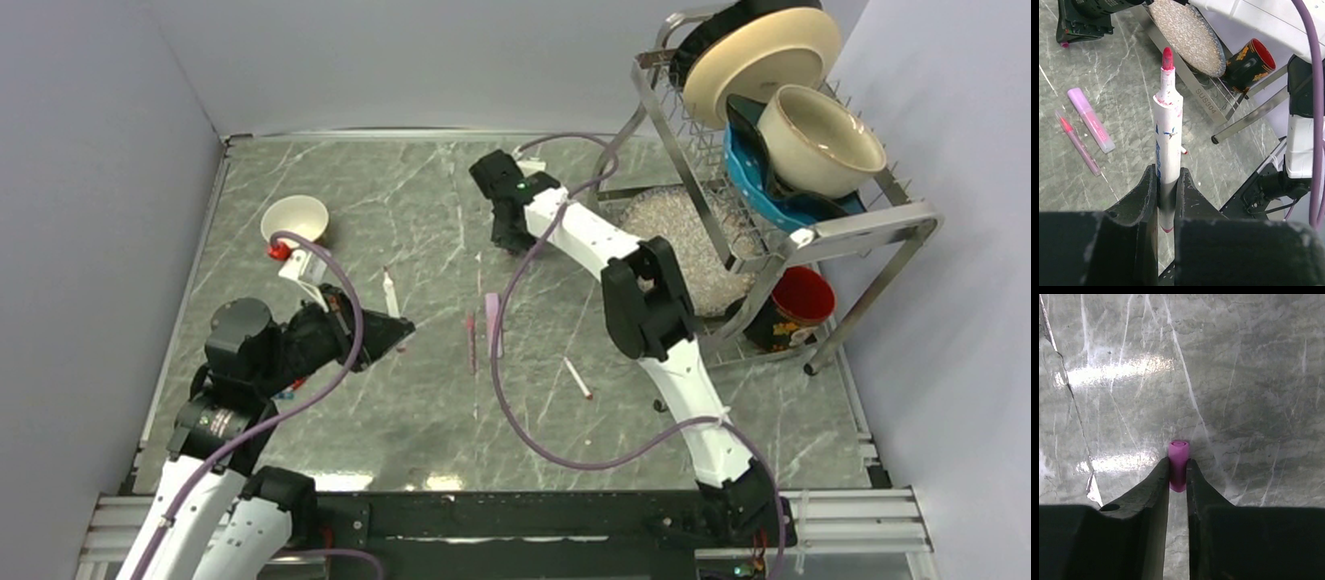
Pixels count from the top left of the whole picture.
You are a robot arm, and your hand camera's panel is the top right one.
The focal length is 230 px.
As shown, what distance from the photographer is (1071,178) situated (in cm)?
34.1

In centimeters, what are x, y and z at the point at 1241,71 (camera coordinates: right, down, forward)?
(15.5, -18.6, 61.1)

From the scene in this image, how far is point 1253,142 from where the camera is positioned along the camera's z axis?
27.07 inches

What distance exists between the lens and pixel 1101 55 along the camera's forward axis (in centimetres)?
46.1

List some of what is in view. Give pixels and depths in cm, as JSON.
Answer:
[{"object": "white-barrelled pen", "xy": [1167, 125], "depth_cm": 9.6}]

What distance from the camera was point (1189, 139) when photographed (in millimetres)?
522

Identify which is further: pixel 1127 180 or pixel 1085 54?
pixel 1085 54

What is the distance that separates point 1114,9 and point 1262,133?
0.573 metres

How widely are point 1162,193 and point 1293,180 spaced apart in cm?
48.7

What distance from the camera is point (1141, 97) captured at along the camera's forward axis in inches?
19.07

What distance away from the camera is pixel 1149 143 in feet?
1.482

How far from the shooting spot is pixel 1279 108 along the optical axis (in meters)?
0.804

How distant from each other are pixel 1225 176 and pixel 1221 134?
10.1cm

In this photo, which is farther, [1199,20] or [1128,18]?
[1199,20]

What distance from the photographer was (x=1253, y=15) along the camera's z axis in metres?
0.266

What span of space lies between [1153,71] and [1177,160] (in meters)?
0.461

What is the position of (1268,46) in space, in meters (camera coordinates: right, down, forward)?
(0.280, -0.310, 0.750)

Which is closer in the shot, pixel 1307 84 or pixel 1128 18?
pixel 1307 84
